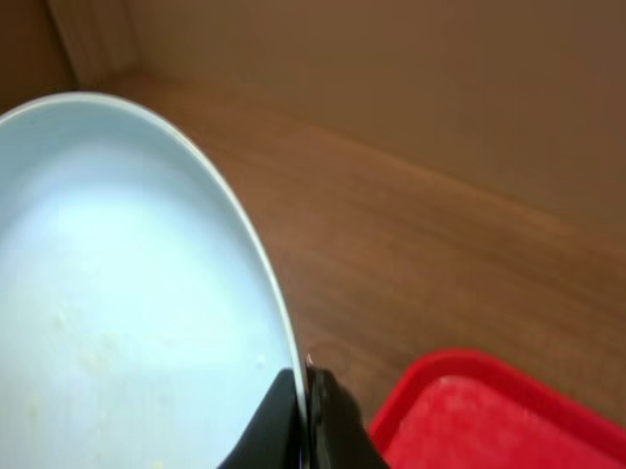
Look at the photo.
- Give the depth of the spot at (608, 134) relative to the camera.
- 35.5 centimeters
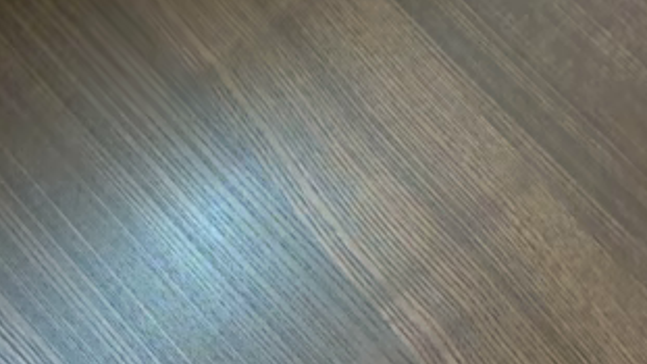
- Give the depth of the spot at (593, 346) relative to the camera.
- 29.2 centimeters
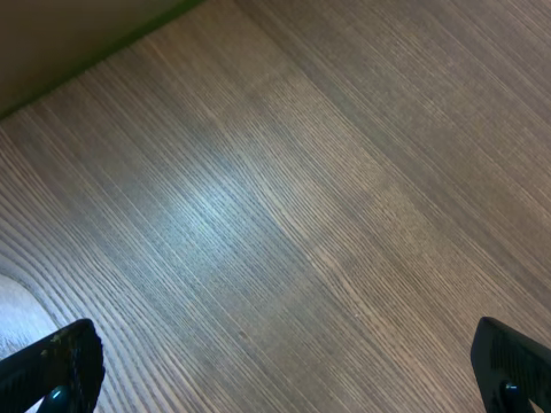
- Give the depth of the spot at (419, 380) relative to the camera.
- 27.7 centimeters
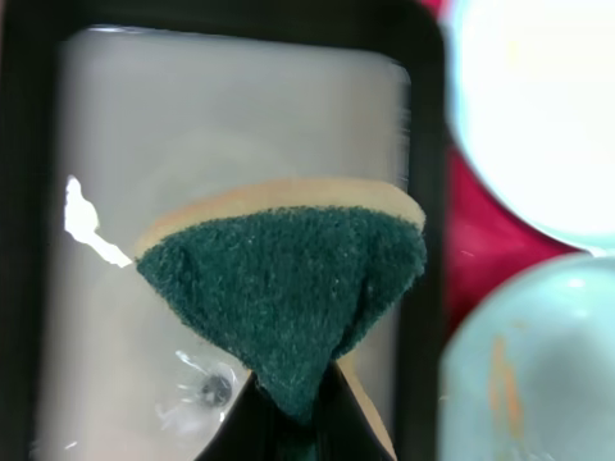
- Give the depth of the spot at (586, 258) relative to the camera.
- 22.4 centimeters
